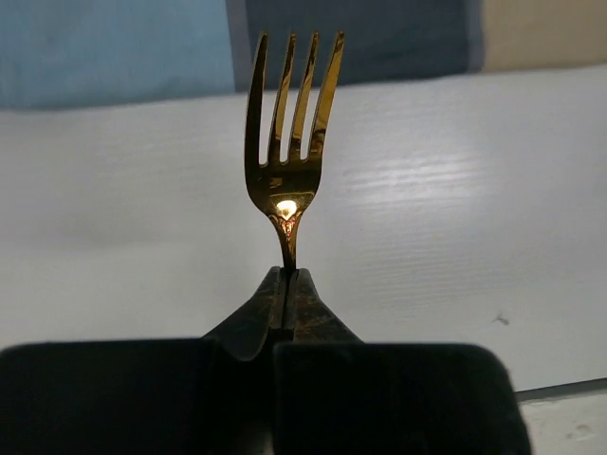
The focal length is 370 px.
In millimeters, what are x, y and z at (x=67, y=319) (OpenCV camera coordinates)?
(-141, 51, 217)

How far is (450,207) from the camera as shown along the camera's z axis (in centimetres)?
22.1

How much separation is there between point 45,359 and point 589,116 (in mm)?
268

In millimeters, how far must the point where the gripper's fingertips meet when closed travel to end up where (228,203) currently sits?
73

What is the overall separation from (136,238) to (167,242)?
1.7cm

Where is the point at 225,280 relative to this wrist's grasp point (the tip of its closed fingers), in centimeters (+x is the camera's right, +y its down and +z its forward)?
(-4.2, 1.2, 7.1)

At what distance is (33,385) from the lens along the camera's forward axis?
0.105 ft

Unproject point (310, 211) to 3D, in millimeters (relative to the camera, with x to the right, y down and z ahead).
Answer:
(3, -12, 212)

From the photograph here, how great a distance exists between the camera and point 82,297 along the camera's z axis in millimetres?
213

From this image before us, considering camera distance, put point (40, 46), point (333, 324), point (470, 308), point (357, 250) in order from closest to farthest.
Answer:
point (333, 324) → point (40, 46) → point (357, 250) → point (470, 308)

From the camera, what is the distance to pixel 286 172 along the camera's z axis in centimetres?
12.8

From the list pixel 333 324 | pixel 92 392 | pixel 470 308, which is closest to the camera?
pixel 92 392

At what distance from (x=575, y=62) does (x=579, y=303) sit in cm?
16.4

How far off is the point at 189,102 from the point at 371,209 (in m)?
0.113

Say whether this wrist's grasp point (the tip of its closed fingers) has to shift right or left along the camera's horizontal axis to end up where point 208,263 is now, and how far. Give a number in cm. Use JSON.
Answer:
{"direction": "left", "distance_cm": 5.1}

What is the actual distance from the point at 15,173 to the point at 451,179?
23.2 centimetres

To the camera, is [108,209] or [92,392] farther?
[108,209]

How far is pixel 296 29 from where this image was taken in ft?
0.567

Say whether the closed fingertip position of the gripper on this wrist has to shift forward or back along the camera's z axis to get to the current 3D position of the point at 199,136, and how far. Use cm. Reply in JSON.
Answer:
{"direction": "forward", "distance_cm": 3.9}

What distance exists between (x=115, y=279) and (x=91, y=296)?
1.8 centimetres

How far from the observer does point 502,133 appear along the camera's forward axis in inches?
8.16

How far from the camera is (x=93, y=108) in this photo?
6.84 inches

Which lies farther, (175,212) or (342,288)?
(342,288)

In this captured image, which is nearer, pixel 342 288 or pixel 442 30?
pixel 442 30

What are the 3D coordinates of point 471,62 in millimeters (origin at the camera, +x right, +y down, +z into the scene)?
(85, -88, 188)

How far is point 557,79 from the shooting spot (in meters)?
0.199

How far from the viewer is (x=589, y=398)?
0.296 metres
